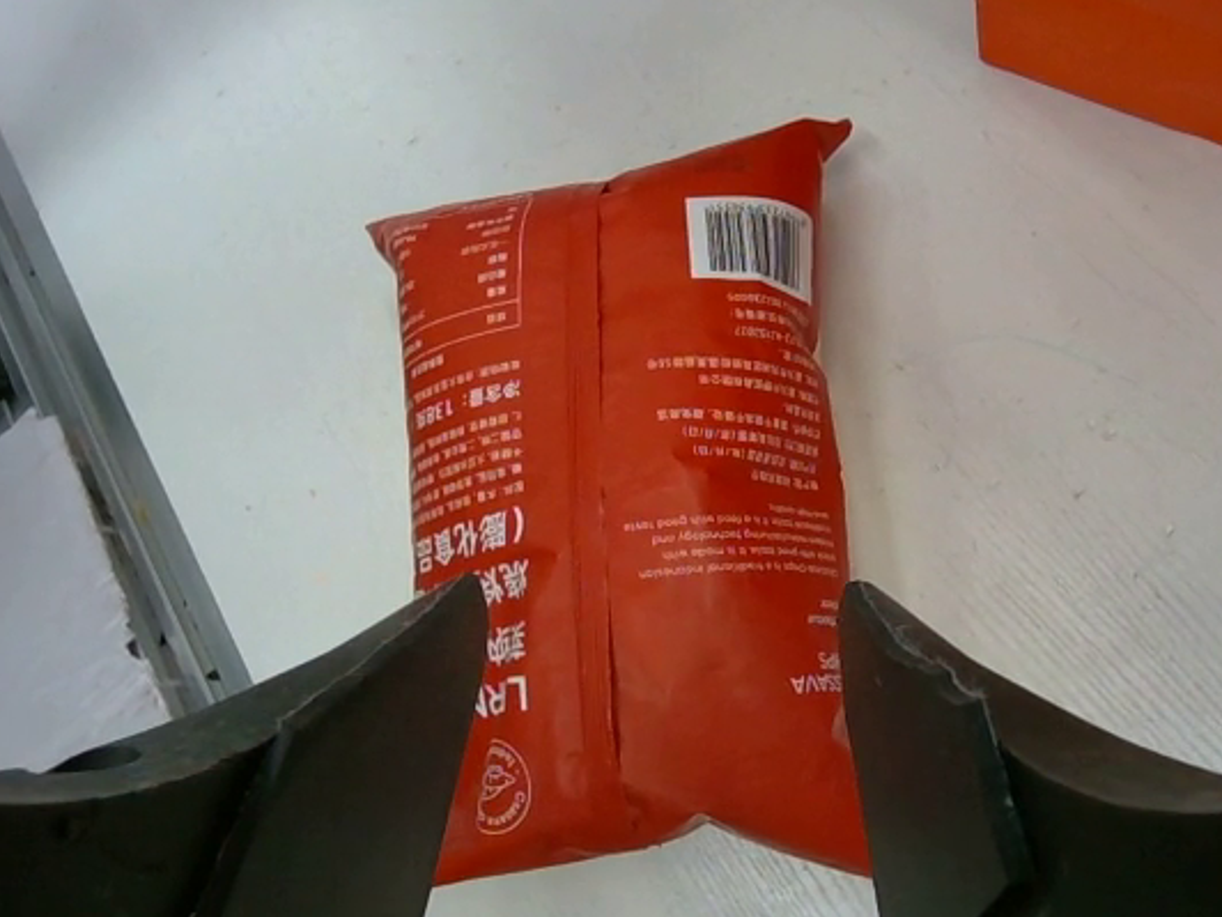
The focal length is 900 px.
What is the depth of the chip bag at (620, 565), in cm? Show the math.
Actual size: about 20.7 cm
Edges: (610, 183), (628, 849)
Apparent size = sqrt((628 - 610)^2 + (849 - 183)^2) = 666 px
Depth = focal length * actual size / apparent size = 900 * 20.7 / 666 = 28.0 cm
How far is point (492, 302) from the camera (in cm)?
28.6
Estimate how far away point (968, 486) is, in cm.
31.4
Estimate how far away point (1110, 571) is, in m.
0.294
